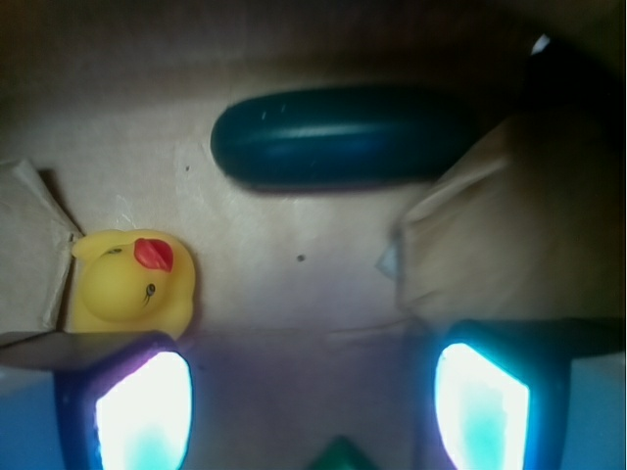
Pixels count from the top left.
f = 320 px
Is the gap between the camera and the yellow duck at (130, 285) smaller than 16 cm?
yes

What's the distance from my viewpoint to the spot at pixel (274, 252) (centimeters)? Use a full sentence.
The depth of the spot at pixel (274, 252) is 9.9 cm.

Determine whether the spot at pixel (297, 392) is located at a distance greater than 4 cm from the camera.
yes

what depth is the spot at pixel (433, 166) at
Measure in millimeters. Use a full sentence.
Looking through the camera, the spot at pixel (433, 166) is about 84 mm away.

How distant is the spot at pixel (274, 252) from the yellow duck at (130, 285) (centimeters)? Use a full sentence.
The yellow duck at (130, 285) and the spot at pixel (274, 252) are 4.1 cm apart.

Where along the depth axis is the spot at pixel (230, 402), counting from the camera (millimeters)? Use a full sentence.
The estimated depth of the spot at pixel (230, 402) from the camera is 97 mm.

